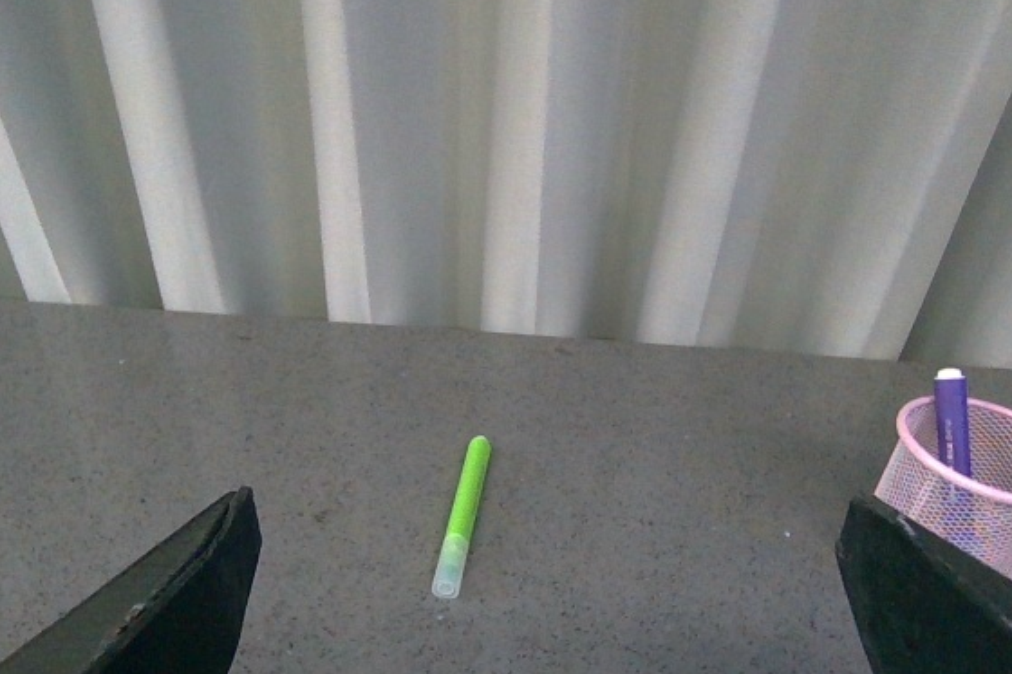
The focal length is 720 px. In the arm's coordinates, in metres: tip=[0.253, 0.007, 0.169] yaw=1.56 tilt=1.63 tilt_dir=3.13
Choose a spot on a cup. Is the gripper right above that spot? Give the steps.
Cup: pixel (982, 488)
Where the gripper would land: below the picture
Gap right in the picture ≈ 0.252 m
Gap up in the picture ≈ 0.213 m
Picture right, in the arm's axes = (cos(yaw), sin(yaw)) = (cos(1.56), sin(1.56)) = (0.011, 1.000)
Picture up, in the arm's axes = (-sin(yaw), cos(yaw)) = (-1.000, 0.011)
Move = gap right × picture right + gap up × picture up = 0.252 × (0.011, 1.000) + 0.213 × (-1.000, 0.011) = (-0.210, 0.254) m
New position = tip + move = (0.253, 0.007) + (-0.210, 0.254) = (0.043, 0.261) m
Distance to move = √((-0.210)² + 0.254²) = 0.330 m
Lined up (within 0.02 m)? 0.330 ≥ 0.02, so no
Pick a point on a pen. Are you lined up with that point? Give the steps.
Pen: pixel (951, 423)
Where the gripper would land: below the picture
Gap right in the picture ≈ 0.269 m
Gap up in the picture ≈ 0.270 m
Picture right, in the arm's axes = (cos(yaw), sin(yaw)) = (cos(1.56), sin(1.56)) = (0.011, 1.000)
Picture up, in the arm's axes = (-sin(yaw), cos(yaw)) = (-1.000, 0.011)
Move = gap right × picture right + gap up × picture up = 0.269 × (0.011, 1.000) + 0.270 × (-1.000, 0.011) = (-0.267, 0.272) m
New position = tip + move = (0.253, 0.007) + (-0.267, 0.272) = (-0.014, 0.279) m
Distance to move = √((-0.267)² + 0.272²) = 0.381 m
Lined up (within 0.02 m)? 0.381 ≥ 0.02, so no
